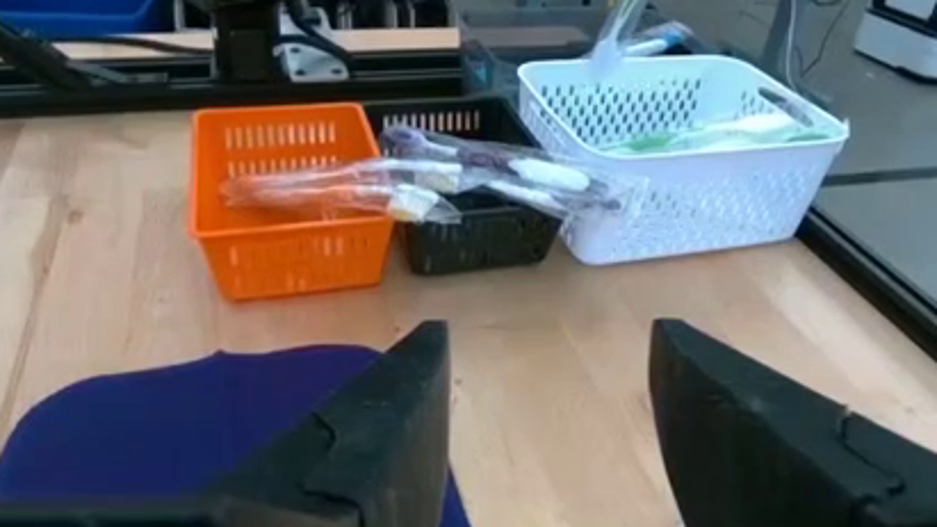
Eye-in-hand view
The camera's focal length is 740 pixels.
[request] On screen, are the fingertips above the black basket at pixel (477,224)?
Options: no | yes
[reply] no
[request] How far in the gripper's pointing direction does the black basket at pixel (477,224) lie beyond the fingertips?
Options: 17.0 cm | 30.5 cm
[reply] 30.5 cm
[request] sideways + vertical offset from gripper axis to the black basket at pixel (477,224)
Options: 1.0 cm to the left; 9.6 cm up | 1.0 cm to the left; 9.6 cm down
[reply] 1.0 cm to the left; 9.6 cm down
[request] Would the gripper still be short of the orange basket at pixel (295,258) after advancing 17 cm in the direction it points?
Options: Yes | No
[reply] Yes
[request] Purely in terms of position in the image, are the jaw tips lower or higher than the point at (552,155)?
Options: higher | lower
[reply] lower
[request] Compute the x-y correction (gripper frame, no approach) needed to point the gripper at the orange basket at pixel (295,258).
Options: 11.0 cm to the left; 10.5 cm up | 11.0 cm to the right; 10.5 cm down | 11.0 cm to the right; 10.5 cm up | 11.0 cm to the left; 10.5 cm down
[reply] 11.0 cm to the left; 10.5 cm down
